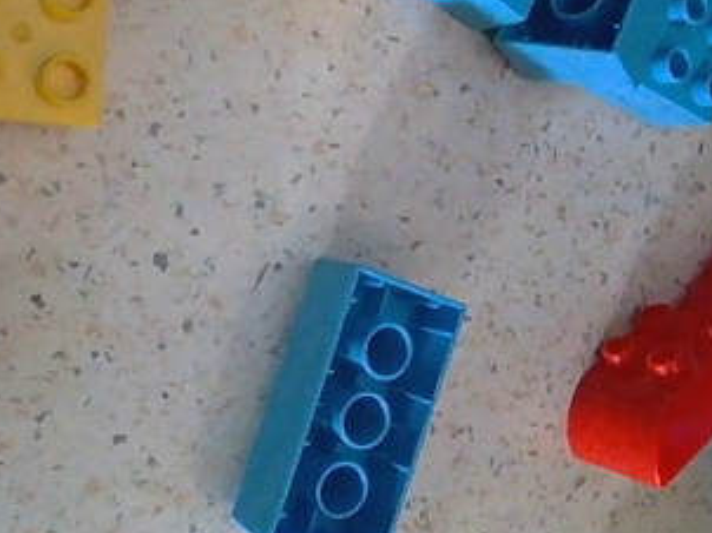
- Quick one: depth of the blue brick at [350, 411]?
- Roughly 0.211 m
- What is the distance between the camera and the spot at [630, 86]?
- Roughly 0.227 m
- Can you tell how far the spot at [425, 126] is from the camera?
- Roughly 0.232 m
- Estimate depth: the spot at [656, 116].
- Roughly 0.261 m
- What's the depth to the spot at [661, 380]?
- Roughly 0.247 m
- Looking at this photo, what's the depth of the spot at [387, 36]?
- Roughly 0.224 m
- How much distance separates the camera from the spot at [472, 5]?
- Roughly 0.224 m
- What is the distance between the camera and the spot at [538, 211]?
- Roughly 0.253 m
